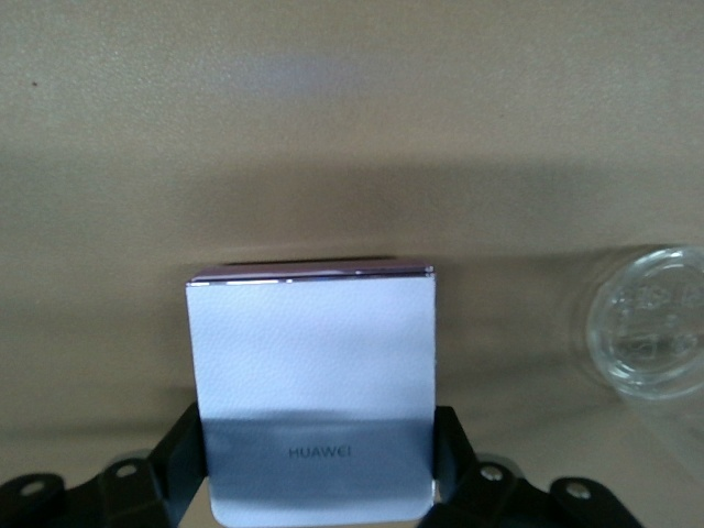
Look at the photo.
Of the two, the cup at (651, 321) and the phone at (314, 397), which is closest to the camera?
Going with the phone.
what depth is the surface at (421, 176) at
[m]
I'd estimate 0.140 metres.
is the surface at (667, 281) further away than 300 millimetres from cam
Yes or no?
no
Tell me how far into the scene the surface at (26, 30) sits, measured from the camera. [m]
About 0.121 metres.
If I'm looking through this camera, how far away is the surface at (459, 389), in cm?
The depth is 16.3 centimetres.
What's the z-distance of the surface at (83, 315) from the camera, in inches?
Close to 5.7 inches.
